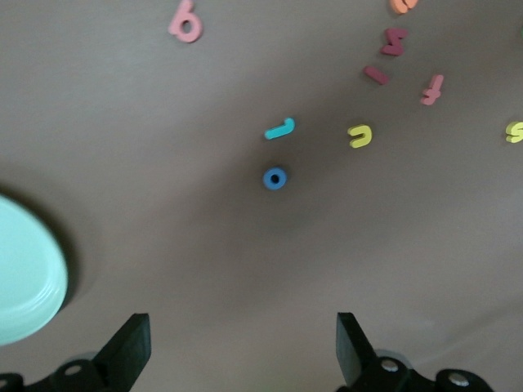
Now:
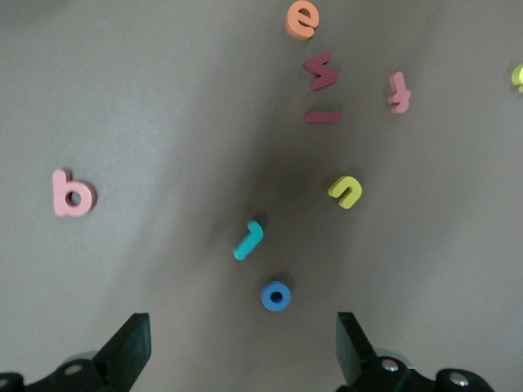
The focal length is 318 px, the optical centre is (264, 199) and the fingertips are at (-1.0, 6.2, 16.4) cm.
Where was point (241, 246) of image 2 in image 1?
[273, 129]
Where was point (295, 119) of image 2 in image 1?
[357, 65]
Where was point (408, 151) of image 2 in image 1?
[414, 134]
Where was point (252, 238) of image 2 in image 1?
[283, 128]
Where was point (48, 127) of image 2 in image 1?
out of view
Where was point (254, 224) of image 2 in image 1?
[290, 120]
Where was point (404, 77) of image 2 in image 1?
[443, 81]
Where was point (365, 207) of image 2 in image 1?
[365, 154]
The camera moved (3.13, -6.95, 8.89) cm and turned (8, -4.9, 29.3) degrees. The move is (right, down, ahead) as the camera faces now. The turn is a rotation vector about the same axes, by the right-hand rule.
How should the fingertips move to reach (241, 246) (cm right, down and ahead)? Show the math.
Match in image 1: (273, 129)
Lens distortion: small
Without the rotation = (273, 129) rotated by (-8, 4.9, -29.3) degrees = (275, 170)
Parallax in y = 170 - 246 = -76 px
Pixels from centre = 170 - 199 = -29 px
Depth = (focal length * move down - pixels from centre * move ahead) / parallax = (318 * (-6.95) - (-29) * 8.89) / (-76) = (-2210.1 - (-257.81)) / (-76) = -1952.29 / (-76) = 25.7 cm
Right of the camera = (x - centre x) * depth / focal length = (241 - 264) * 25.7 / 318 = -1.9 cm
Down from the camera = (y - centre y) * depth / focal length = (246 - 199) * 25.7 / 318 = 3.8 cm
Offset = (right, down, depth) - fingertips = (-1.9, 3.8, 25.7) - (-1.0, 6.2, 16.4) = (-0.9, -2.4, 9.3) cm
Is that point where the fingertips would close? no
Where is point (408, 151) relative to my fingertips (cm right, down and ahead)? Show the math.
Match in image 1: (414, 134)
Lens distortion: small
Without the rotation = (414, 134) rotated by (-8, 4.9, -29.3) degrees = (401, 104)
Parallax in y = 104 - 151 = -47 px
Pixels from centre = 104 - 199 = -95 px
Depth = (focal length * move down - pixels from centre * move ahead) / parallax = (318 * (-6.95) - (-95) * 8.89) / (-47) = (-2210.1 - (-844.55)) / (-47) = -1365.55 / (-47) = 29.1 cm
Right of the camera = (x - centre x) * depth / focal length = (408 - 264) * 29.1 / 318 = 13.2 cm
Down from the camera = (y - centre y) * depth / focal length = (151 - 199) * 29.1 / 318 = -4.4 cm
Offset = (right, down, depth) - fingertips = (13.2, -4.4, 29.1) - (-1.0, 6.2, 16.4) = (14.2, -10.6, 12.7) cm
Is that point where the fingertips would close? no
